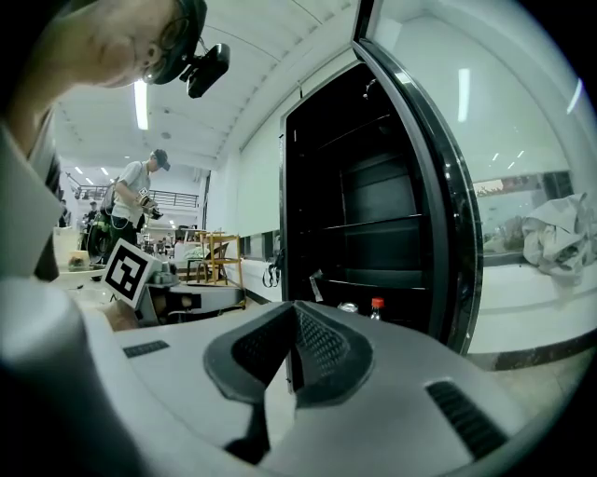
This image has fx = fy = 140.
Input: Report the depth difference of the spot at pixel column 248, row 148 with respect to the can @ column 349, row 306. Answer in a sentence.
Output: That's about 1.83m.
Input: How far is the bottle @ column 377, row 305 from me, looking through this camera? Tell me briefly.
Output: Estimated at 0.28m.
Input: For this image, determine the depth of the spot at pixel column 269, row 113. Tell me briefly.
Output: Depth: 1.71m.
Input: Work out how far the spot at pixel column 268, row 211 is from the camera's viewpoint. Tell me briefly.
Output: Roughly 1.57m from the viewpoint.
Input: Work out which of the spot at pixel column 253, row 127 and the spot at pixel column 400, row 280 is closer to the camera. Tell me briefly.
Output: Going with the spot at pixel column 400, row 280.
Input: What is the depth value of the spot at pixel column 235, row 143? Tell me briefly.
Output: Somewhere near 2.35m.
Input: Find the depth of the spot at pixel column 173, row 174. Tell me briefly.
Output: Close to 5.03m.
Input: dist the spot at pixel column 248, row 148 to the can @ column 349, row 306? Tell me briefly.
Output: Just about 2.73m.
